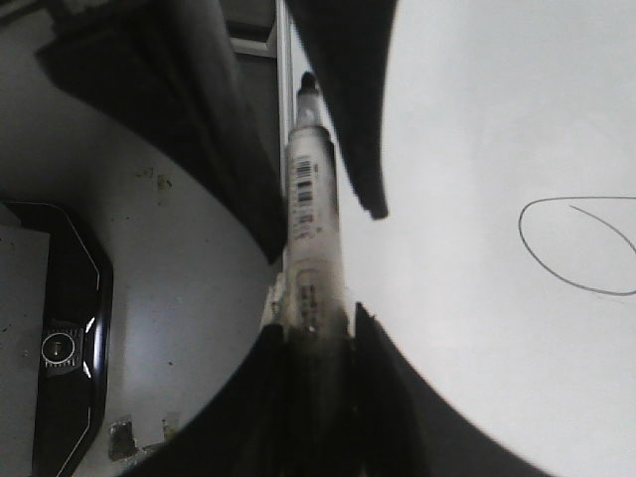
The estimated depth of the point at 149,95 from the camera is 10 centimetres.
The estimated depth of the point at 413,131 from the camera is 39 centimetres.
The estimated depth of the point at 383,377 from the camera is 9 centimetres.
